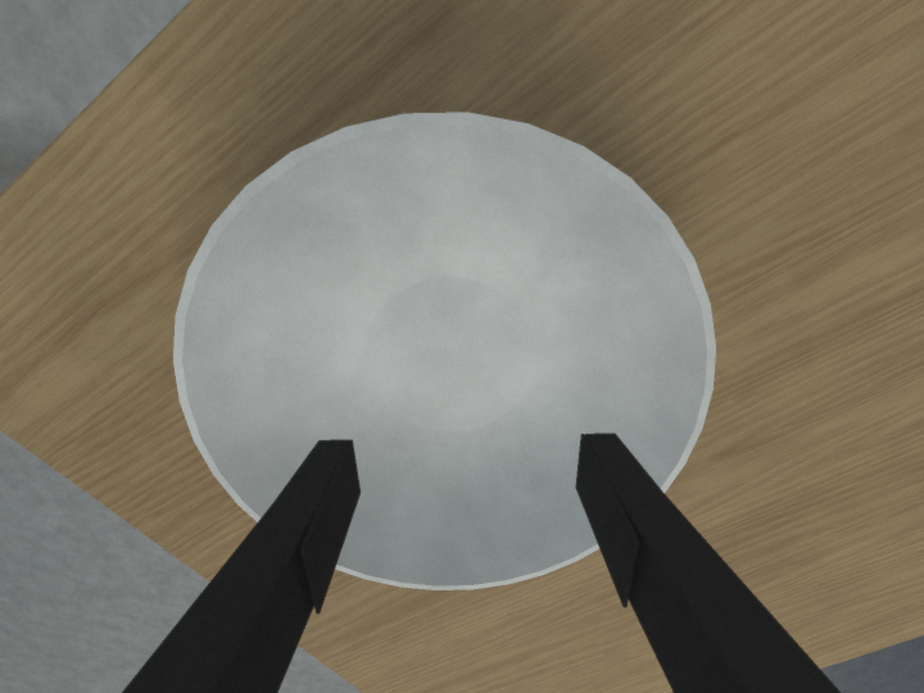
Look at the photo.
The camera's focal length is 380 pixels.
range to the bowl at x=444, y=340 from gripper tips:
8.0 centimetres
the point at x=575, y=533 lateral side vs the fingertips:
right
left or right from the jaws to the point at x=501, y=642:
right
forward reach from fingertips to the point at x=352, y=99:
8.0 centimetres
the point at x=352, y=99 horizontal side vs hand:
left
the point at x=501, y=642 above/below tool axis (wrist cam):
22.9 centimetres down
